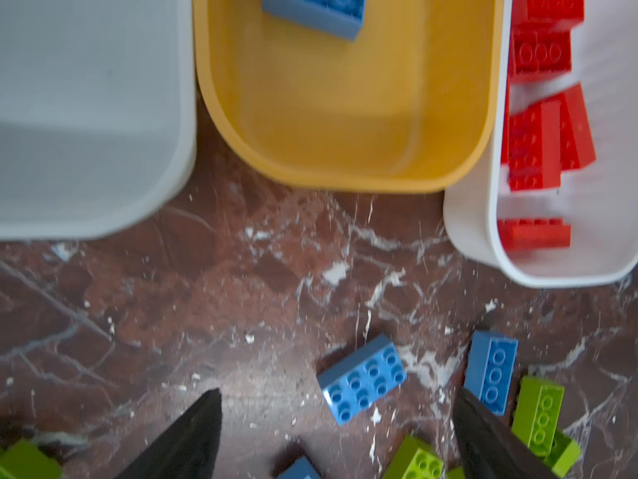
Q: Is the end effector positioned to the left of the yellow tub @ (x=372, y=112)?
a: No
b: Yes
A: b
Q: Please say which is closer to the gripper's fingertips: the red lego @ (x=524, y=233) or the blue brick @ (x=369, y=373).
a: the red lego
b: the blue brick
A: b
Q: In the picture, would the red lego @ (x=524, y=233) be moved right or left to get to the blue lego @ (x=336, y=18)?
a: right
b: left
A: b
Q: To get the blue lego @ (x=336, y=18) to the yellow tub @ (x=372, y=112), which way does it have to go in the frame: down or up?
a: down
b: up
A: a
